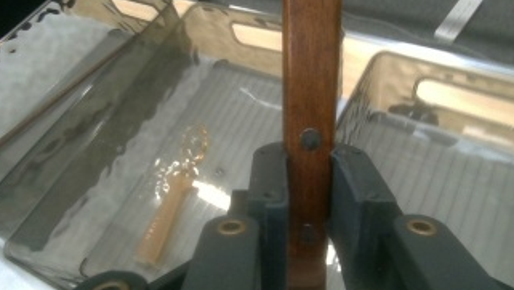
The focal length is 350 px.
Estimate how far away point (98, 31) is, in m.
0.45
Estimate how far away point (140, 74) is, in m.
0.30
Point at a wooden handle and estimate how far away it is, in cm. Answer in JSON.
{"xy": [152, 242], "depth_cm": 29.3}
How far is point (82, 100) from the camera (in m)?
0.30
